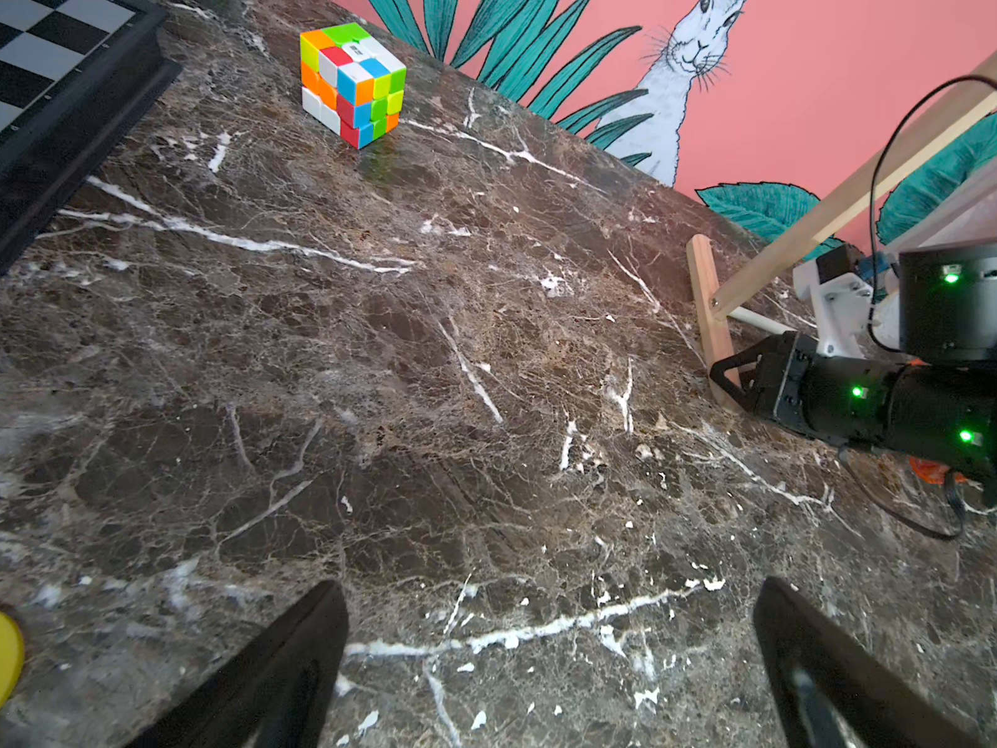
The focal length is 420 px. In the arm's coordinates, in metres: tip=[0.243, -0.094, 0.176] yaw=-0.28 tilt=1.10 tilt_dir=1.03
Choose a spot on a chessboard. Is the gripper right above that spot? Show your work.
Chessboard: pixel (64, 71)
Going straight down, the gripper lands at: (405, 629)
Gap right in the image ≈ -0.243 m
Gap up in the image ≈ 0.253 m
Image right, in the arm's axes = (cos(yaw), sin(yaw)) = (cos(-0.28), sin(-0.28)) = (0.961, -0.276)
Image up, in the arm's axes = (-sin(yaw), cos(yaw)) = (0.276, 0.961)
Move = gap right * image right + gap up * image up = -0.243 * (0.961, -0.276) + 0.253 * (0.276, 0.961) = (-0.164, 0.310) m
Target = tip + move = (0.243, -0.094) + (-0.164, 0.310) = (0.079, 0.216) m
Distance to move = sqrt((-0.164)^2 + 0.310^2) = 0.351 m
Lined up (within 0.02 m)? 0.351 >= 0.02, so no
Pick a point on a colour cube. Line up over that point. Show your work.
Colour cube: pixel (354, 76)
Going straight down, the gripper lands at: (405, 629)
Gap right in the image ≈ -0.106 m
Gap up in the image ≈ 0.330 m
Image right, in the arm's axes = (cos(yaw), sin(yaw)) = (cos(-0.28), sin(-0.28)) = (0.961, -0.276)
Image up, in the arm's axes = (-sin(yaw), cos(yaw)) = (0.276, 0.961)
Move = gap right * image right + gap up * image up = -0.106 * (0.961, -0.276) + 0.330 * (0.276, 0.961) = (-0.011, 0.346) m
Target = tip + move = (0.243, -0.094) + (-0.011, 0.346) = (0.232, 0.252) m
Distance to move = sqrt((-0.011)^2 + 0.346^2) = 0.346 m
Lined up before the move (within 0.02 m)? 0.346 >= 0.02, so no
